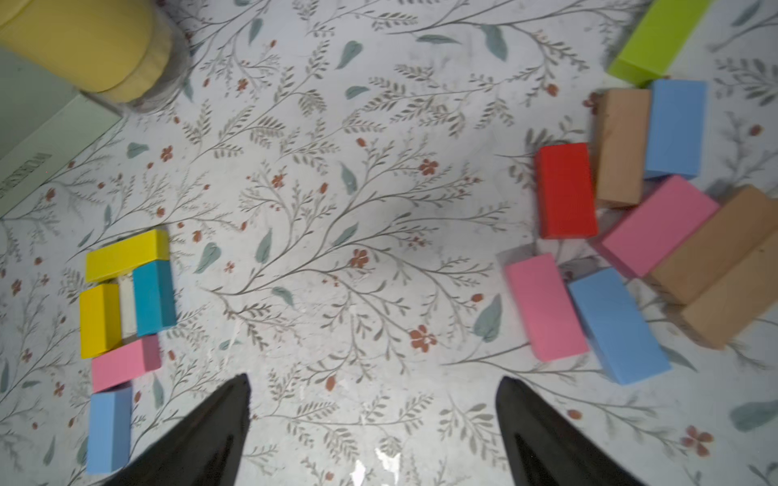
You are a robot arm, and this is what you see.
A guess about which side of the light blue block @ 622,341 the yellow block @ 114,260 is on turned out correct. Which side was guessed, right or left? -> left
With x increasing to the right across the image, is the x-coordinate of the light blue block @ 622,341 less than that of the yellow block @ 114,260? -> no
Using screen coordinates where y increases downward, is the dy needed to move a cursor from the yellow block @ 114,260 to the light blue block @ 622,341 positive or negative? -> positive
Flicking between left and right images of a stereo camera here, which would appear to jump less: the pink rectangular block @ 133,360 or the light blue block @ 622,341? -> the pink rectangular block
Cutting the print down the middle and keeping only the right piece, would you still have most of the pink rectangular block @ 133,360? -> no
